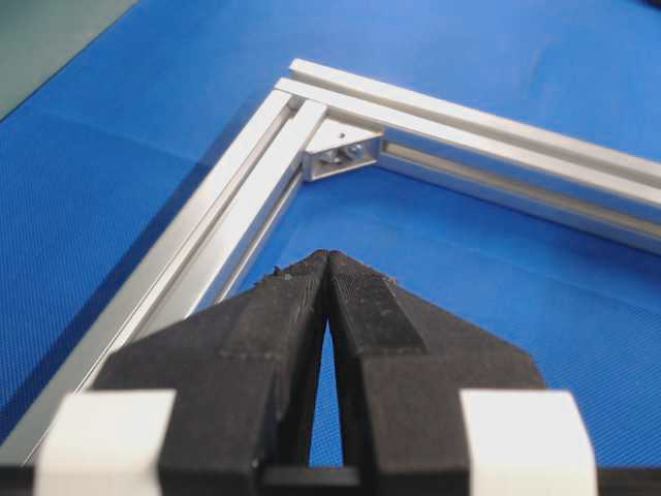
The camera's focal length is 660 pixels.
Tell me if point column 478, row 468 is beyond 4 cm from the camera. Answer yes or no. Yes
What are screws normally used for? They are used to fasten parts together.
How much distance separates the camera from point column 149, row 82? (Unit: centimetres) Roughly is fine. Maybe 37 cm.
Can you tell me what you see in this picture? My dark gripper fingers with white patches are at the bottom of the view, in front of silvery metal rails joined at a corner on a blue woven surface.
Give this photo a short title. Metal frame on blue fabric
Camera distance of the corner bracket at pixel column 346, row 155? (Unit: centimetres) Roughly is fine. Estimated at 32 cm.
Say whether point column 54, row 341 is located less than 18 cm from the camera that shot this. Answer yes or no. No
